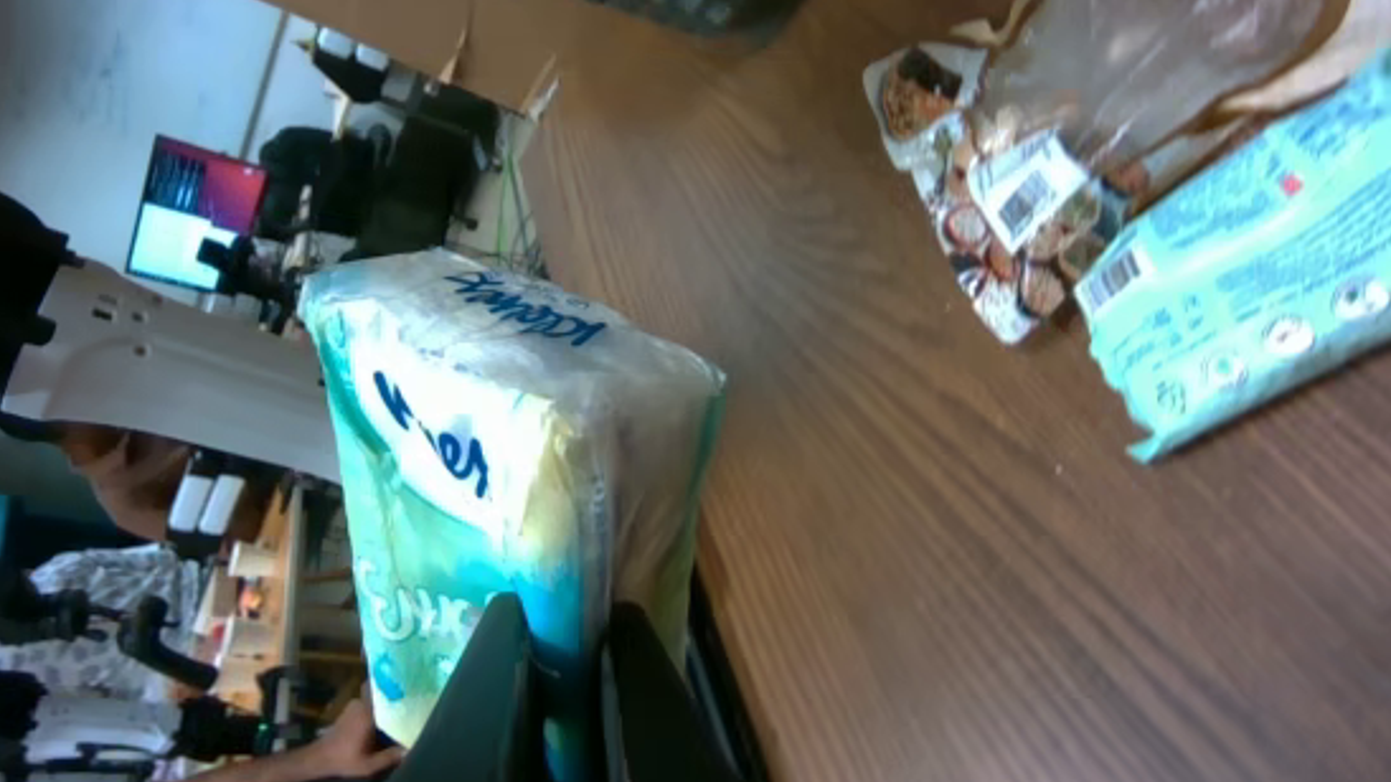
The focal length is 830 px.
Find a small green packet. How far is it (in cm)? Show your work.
Position in the image: (1245, 290)
Opposite edges: (1220, 164), (1345, 358)
Size in the image = √((1345 − 1220)² + (358 − 164)²) = 231 px
Physical size ≈ 7.2 cm
Depth = focal length × physical size / size in the image = 830 × 7.2 / 231 = 25.9 cm
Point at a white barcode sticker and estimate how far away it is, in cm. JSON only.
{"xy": [1029, 178], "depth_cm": 30.9}
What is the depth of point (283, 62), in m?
3.95
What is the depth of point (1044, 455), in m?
0.32
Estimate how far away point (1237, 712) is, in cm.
24.2
